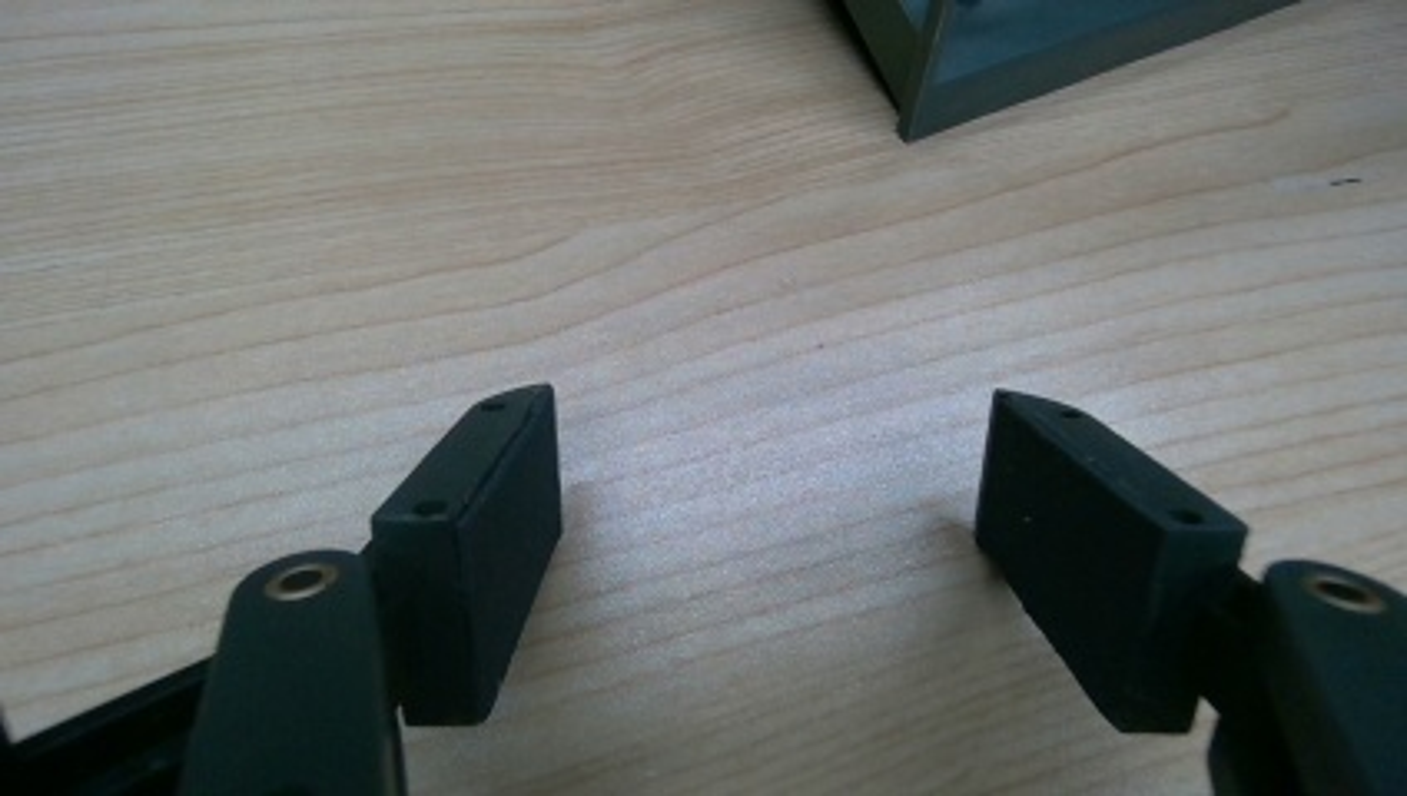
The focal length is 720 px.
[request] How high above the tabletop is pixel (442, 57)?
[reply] approximately 0.0 centimeters
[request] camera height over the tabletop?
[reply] approximately 10.5 centimeters
